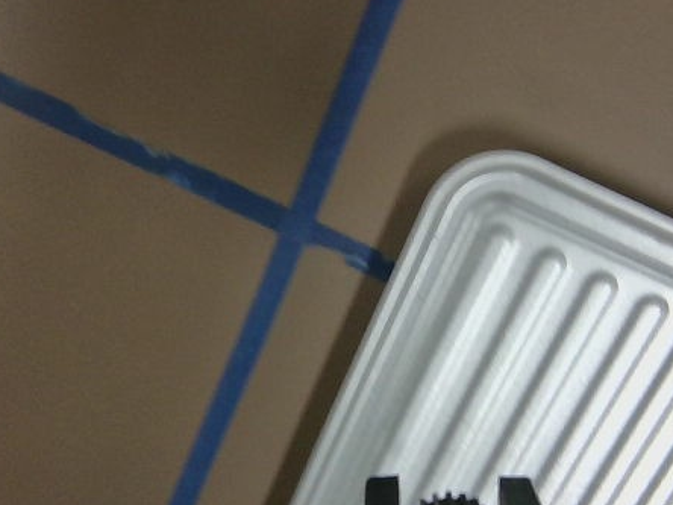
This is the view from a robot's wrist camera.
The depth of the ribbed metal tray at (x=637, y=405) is 25.0 centimeters.
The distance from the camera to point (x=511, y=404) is 25.6 centimeters.
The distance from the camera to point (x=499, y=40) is 22.7 centimeters.
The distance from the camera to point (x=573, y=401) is 25.3 centimeters.
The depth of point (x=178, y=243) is 25.9 centimeters.
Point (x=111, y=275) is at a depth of 26.5 centimeters.
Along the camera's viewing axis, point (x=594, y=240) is 23.6 centimeters out.
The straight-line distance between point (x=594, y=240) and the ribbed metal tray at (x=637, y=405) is 6.6 centimeters.
